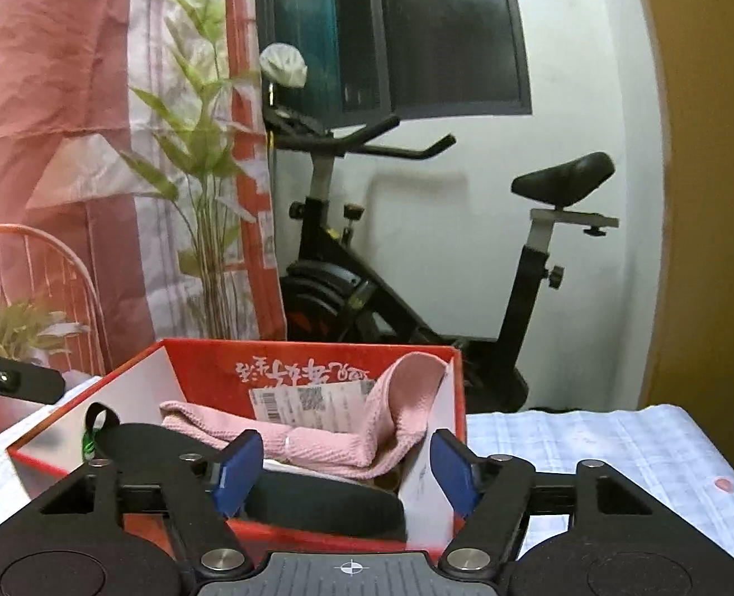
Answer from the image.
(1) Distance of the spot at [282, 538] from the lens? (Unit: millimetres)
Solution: Roughly 152 millimetres from the viewpoint.
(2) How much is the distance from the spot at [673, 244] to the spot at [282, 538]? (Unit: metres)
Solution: 0.605 metres or so.
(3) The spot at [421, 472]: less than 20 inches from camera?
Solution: Yep.
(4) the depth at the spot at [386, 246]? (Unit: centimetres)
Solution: The camera is 134.6 centimetres from the spot at [386, 246].
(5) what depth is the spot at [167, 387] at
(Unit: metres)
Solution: About 0.395 metres from the camera.
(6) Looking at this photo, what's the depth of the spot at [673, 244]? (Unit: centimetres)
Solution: It's 47.6 centimetres away.
